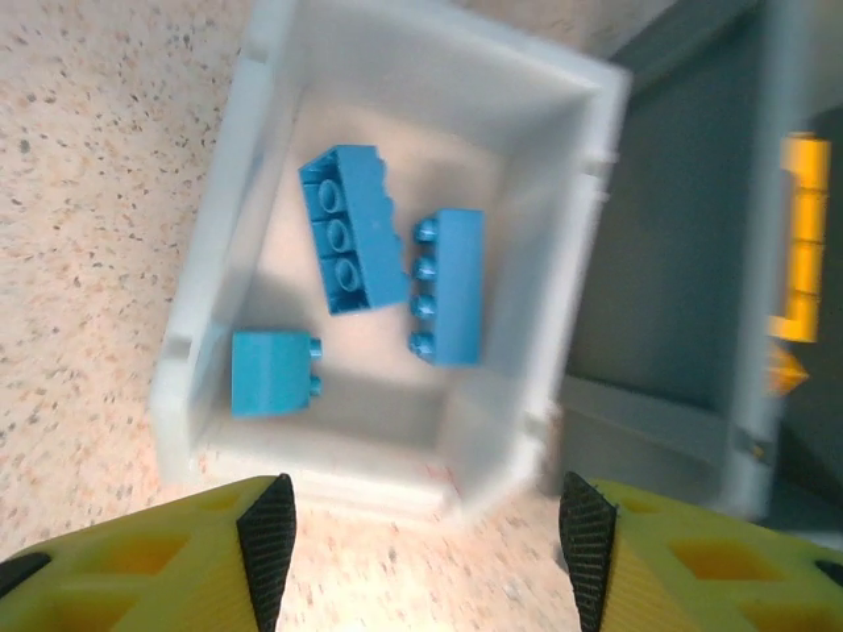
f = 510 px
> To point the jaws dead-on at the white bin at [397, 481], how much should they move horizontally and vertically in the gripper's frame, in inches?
It's 0.5 inches to the left and 2.8 inches down.
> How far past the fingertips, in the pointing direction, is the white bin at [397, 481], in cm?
It's 7.6 centimeters.
